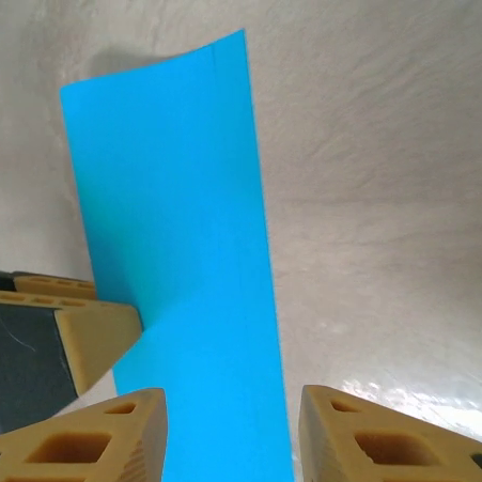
What lateral offset separates the paper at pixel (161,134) from the gripper's fingertips? Round it. Write numbers in words.

Left: three centimetres

Along the approach direction, how far must the gripper still advance to reach the paper? Round it. Write numbers in words.

Ten centimetres

